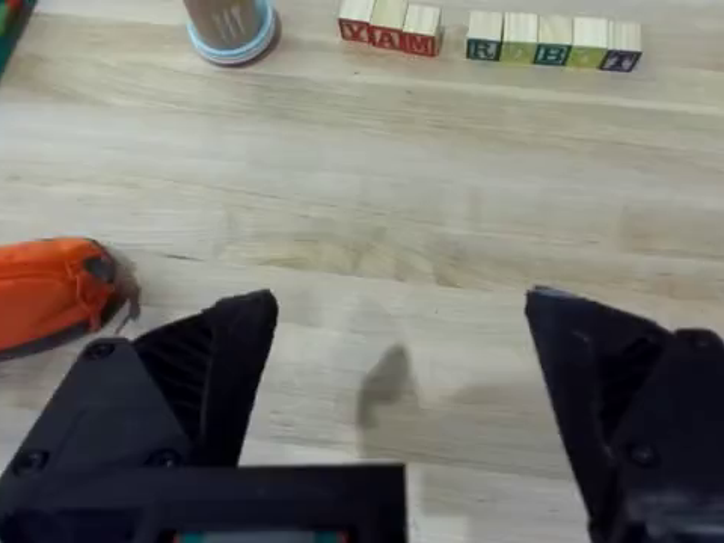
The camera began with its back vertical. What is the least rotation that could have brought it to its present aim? 74°.
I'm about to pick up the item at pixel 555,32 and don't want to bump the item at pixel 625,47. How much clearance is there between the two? 3.0 centimetres.
